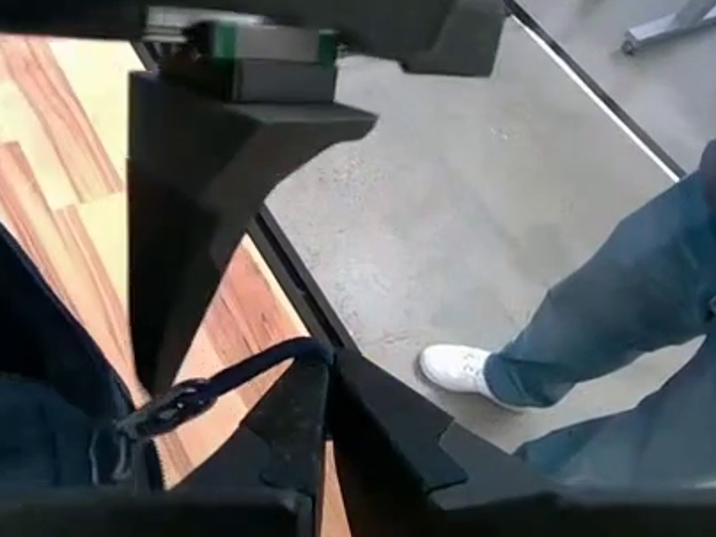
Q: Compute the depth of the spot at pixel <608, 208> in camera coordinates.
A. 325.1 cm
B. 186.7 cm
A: B
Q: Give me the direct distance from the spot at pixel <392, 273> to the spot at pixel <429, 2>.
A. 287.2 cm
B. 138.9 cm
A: B
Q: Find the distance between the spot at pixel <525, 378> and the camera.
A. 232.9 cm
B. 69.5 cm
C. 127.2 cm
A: C
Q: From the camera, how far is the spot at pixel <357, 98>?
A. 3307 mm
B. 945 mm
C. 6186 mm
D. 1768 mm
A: D
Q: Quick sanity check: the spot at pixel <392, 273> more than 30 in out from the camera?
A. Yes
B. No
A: A
